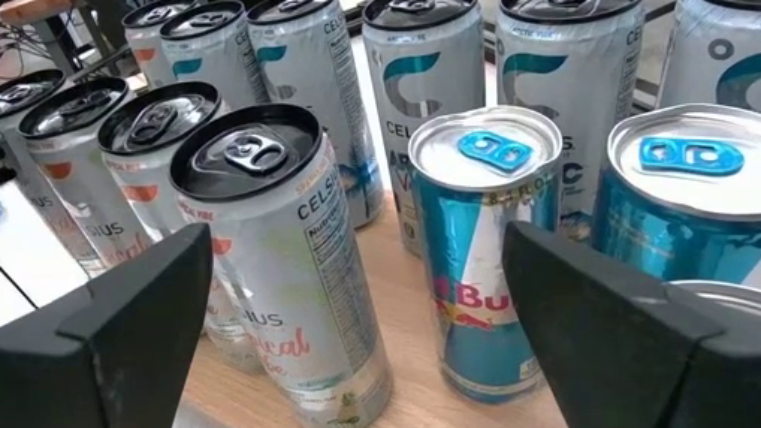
<question>To get the black-topped can @ column 62, row 123 sliding toward the blue canned beverage @ column 483, row 151, which side of it do I hit, left or right, camera view?</question>
<answer>left</answer>
<question>Would packing the black-topped can @ column 62, row 123 away shrink the tally of items right of the gripper in the camera's view?</question>
<answer>no</answer>
